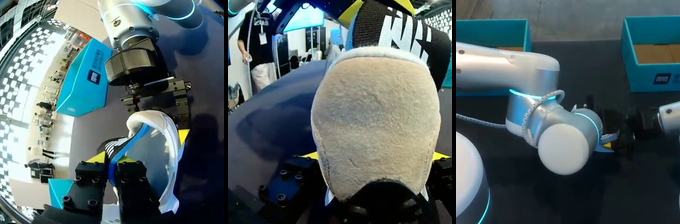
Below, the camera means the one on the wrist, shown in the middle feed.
| the shoe at (376, 130) depth (mm) | 51 |
| camera range gap the spot at pixel (437, 19) over the spot at pixel (422, 56) (mm) | 3805 |
| viewer distance to the black tongue at (402, 34) (mm) | 49 |
| camera proximity the spot at pixel (338, 179) vs the spot at pixel (298, 16) | spot at pixel (338, 179) |
| distance the shoe at (376, 130) to the black tongue at (402, 34) (mm) | 48 |
